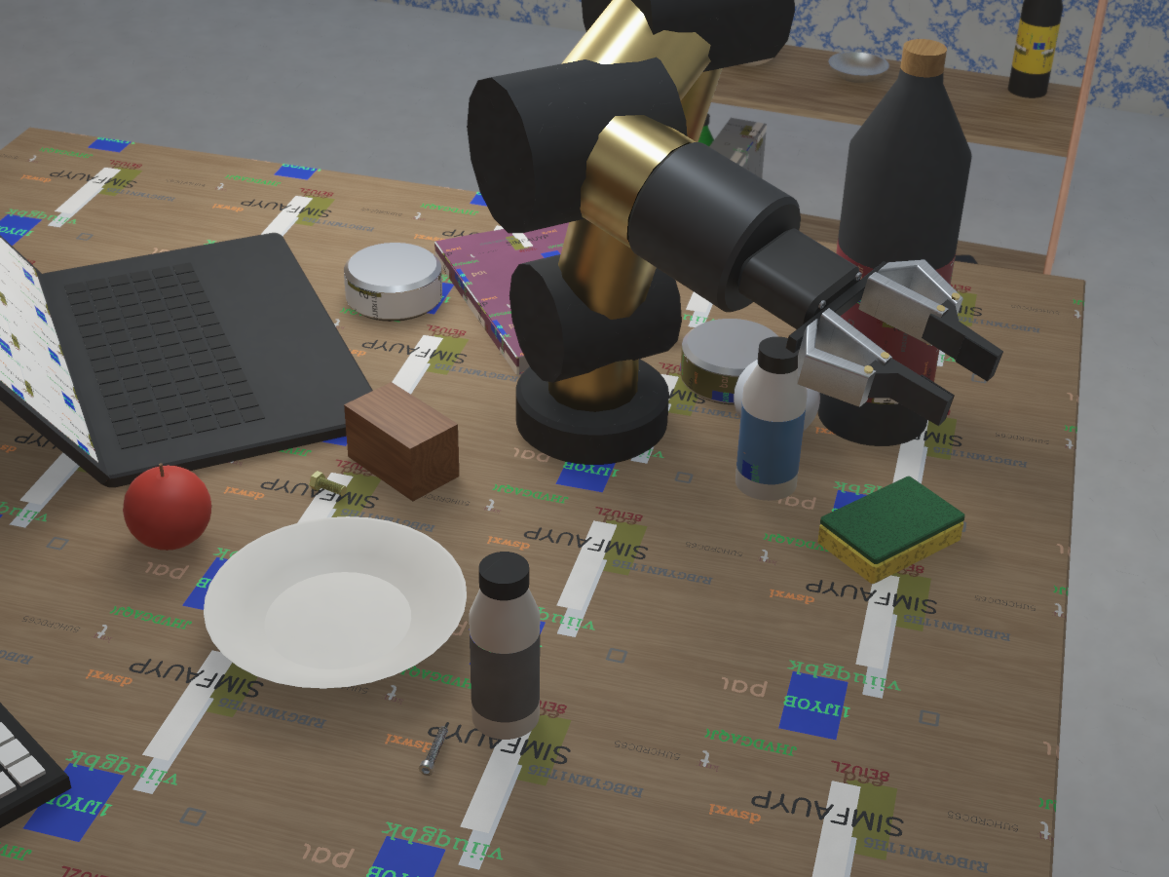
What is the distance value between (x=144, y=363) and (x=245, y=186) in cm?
34.4

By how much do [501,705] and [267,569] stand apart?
22.3 cm

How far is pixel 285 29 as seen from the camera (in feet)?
11.728

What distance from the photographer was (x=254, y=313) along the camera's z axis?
56.45 inches

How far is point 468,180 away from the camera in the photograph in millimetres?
3014

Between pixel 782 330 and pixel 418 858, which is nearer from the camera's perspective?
pixel 418 858

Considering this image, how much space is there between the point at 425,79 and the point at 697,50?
8.071 feet

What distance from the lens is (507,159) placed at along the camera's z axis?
959 millimetres

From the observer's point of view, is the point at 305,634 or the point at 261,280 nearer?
the point at 305,634

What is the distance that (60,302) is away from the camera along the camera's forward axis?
1.442 meters

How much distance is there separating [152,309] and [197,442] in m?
0.207

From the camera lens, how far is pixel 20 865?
0.958 meters

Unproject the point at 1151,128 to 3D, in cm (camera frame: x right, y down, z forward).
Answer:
(110.2, -60.3, 325.3)

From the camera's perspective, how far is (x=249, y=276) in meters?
1.485

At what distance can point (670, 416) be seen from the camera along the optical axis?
4.397ft

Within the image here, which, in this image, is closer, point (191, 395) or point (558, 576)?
point (558, 576)

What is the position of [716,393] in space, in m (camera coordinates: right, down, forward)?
(0.106, -0.036, 1.347)
